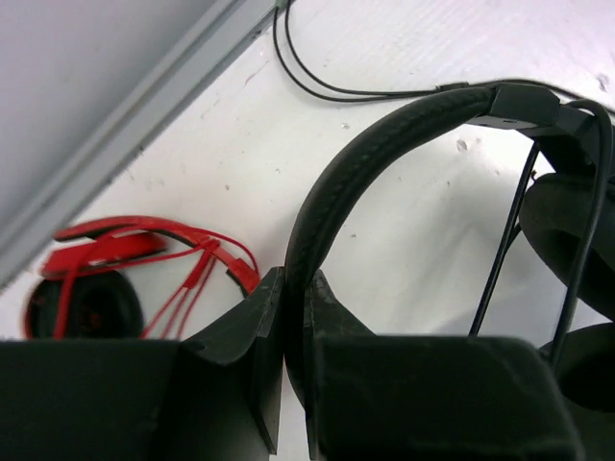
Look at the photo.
At what distance from the camera does the headband located at 365,144 appear?
Answer: About 11.6 cm.
Give the depth of point 11,330 relative to the camera.
Answer: About 39.1 cm.
Of point 318,78 and point 272,398, is the latter farther from the camera?
Answer: No.
